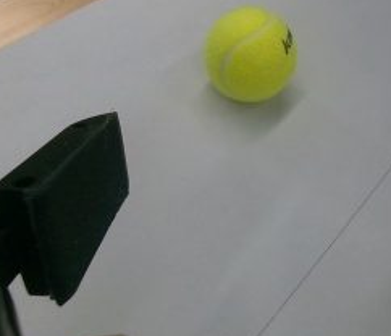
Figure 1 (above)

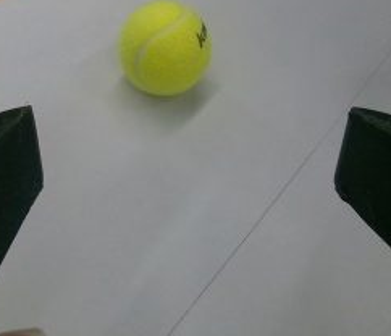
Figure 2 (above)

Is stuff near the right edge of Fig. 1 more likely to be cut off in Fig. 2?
No
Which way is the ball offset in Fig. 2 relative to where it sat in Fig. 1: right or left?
Left
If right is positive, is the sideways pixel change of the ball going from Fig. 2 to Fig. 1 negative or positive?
Positive
